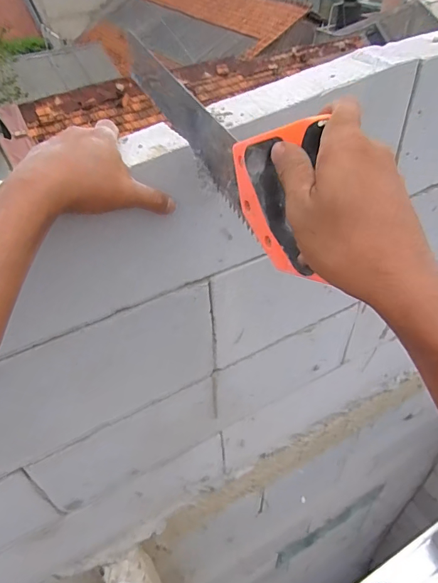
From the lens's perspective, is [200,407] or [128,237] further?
[200,407]

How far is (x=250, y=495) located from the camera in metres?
1.14

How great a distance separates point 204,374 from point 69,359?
0.743 ft

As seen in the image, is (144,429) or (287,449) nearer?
(144,429)

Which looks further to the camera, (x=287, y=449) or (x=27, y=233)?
(x=287, y=449)

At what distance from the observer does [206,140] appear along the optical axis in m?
0.45

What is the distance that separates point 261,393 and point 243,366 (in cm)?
14.4

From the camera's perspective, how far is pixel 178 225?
457mm

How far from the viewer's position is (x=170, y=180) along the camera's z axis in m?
0.42

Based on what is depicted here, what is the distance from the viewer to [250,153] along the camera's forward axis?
353 millimetres

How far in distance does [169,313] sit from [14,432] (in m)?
0.24

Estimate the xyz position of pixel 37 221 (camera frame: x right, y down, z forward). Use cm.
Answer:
(-13.0, -5.0, 30.0)

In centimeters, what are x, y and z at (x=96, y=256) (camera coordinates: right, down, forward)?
(-12.5, -3.6, 42.9)

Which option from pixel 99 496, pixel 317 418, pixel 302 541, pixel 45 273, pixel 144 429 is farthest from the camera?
pixel 302 541

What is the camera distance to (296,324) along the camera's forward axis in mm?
714

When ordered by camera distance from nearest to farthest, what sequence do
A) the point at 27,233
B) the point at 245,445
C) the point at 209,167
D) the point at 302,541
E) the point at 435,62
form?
1. the point at 27,233
2. the point at 209,167
3. the point at 435,62
4. the point at 245,445
5. the point at 302,541

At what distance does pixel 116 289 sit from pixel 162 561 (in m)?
0.86

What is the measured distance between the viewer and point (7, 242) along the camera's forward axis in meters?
0.28

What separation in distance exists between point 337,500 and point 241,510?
0.78 metres

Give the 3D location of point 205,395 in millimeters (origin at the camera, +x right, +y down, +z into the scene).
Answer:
(-22, 170, 687)

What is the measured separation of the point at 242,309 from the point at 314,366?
32.8cm

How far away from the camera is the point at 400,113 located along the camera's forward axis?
528 mm

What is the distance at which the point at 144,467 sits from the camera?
0.73m
